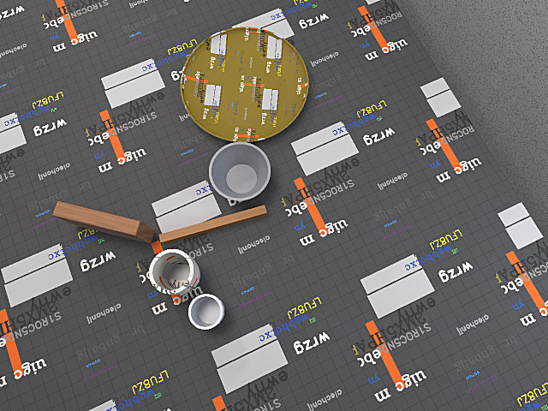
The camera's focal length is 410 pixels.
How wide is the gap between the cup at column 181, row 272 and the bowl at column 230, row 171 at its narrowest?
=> ~8.9 centimetres.
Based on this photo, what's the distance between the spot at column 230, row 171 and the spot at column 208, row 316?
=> ~20.2 centimetres.
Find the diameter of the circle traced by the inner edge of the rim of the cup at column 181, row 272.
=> ~4.5 centimetres.
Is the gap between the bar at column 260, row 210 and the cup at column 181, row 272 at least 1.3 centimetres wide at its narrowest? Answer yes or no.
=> Yes.
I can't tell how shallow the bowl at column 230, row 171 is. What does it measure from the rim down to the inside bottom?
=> ~3.5 centimetres.
